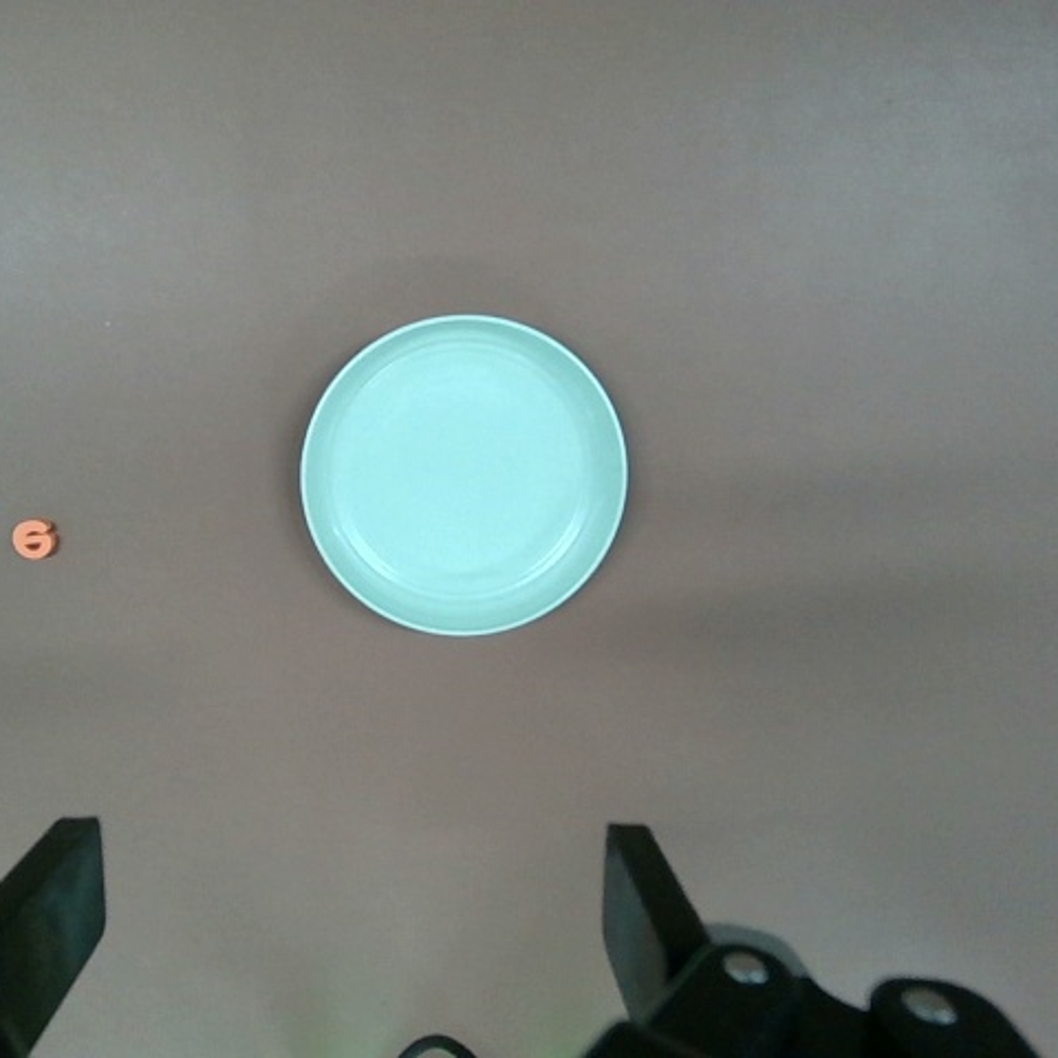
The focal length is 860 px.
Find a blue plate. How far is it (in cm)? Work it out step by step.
Pixel: (463, 472)
Opposite edges: (303, 474), (627, 474)
Apparent size = 627 − 303 = 324 px
Actual size ≈ 19.7 cm
Depth = focal length × actual size ÷ apparent size = 860 × 19.7 ÷ 324 = 52.3 cm
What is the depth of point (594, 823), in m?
0.600
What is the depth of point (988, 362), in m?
0.521
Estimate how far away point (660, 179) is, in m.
0.499
